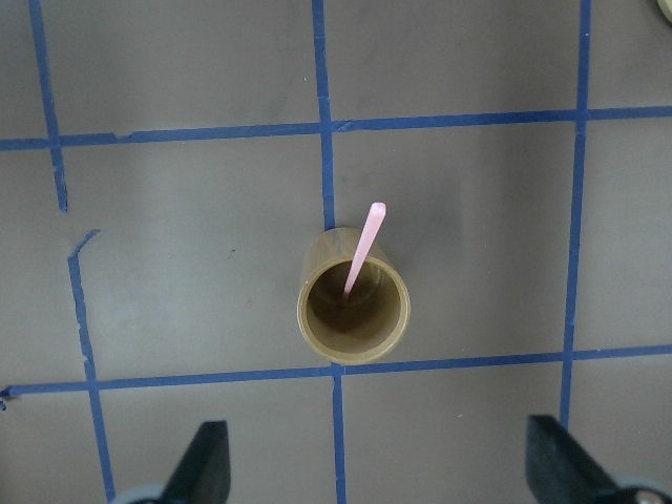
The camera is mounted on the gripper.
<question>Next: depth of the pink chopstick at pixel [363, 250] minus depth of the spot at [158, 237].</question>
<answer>Approximately -0.152 m.</answer>
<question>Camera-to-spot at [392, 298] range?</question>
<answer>Approximately 0.391 m.</answer>
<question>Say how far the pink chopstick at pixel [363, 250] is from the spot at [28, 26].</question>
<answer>Approximately 0.361 m.</answer>
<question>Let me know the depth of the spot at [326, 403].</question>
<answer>Approximately 0.505 m.</answer>
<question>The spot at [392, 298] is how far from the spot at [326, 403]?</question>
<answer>Approximately 0.174 m.</answer>
